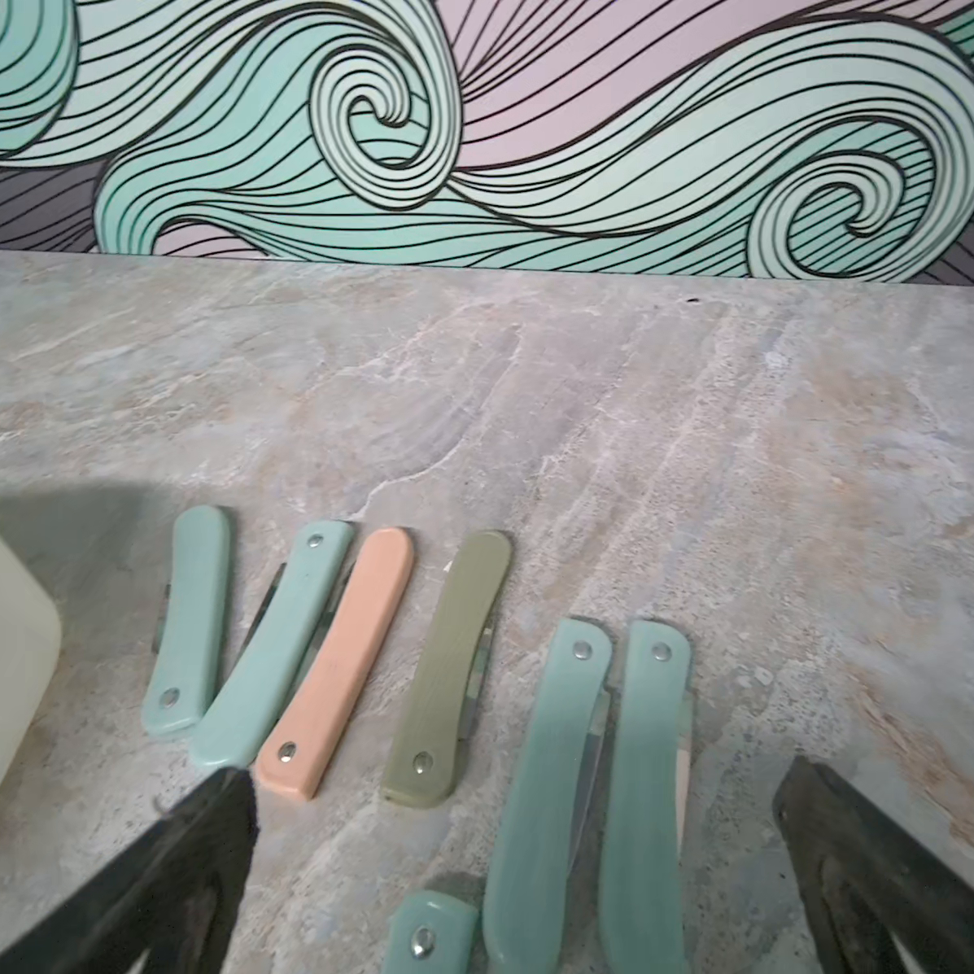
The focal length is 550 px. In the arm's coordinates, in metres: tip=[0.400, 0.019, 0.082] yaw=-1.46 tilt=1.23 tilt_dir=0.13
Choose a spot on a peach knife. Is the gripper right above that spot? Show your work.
Peach knife: pixel (342, 660)
Going straight down, the gripper lands at: (516, 885)
Error right in the picture ≈ -0.060 m
Error up in the picture ≈ 0.061 m
Picture right, in the arm's axes = (cos(yaw), sin(yaw)) = (cos(-1.46), sin(-1.46)) = (0.111, -0.994)
Picture up, in the arm's axes = (-sin(yaw), cos(yaw)) = (0.994, 0.111)
Move = error right × picture right + error up × picture up = -0.060 × (0.111, -0.994) + 0.061 × (0.994, 0.111) = (0.054, 0.066) m
Target = tip + move = (0.400, 0.019) + (0.054, 0.066) = (0.454, 0.085) m
Length of the move = √(0.054² + 0.066²) = 0.085 m
Lined up (within 0.02 m)? 0.085 ≥ 0.02, so no
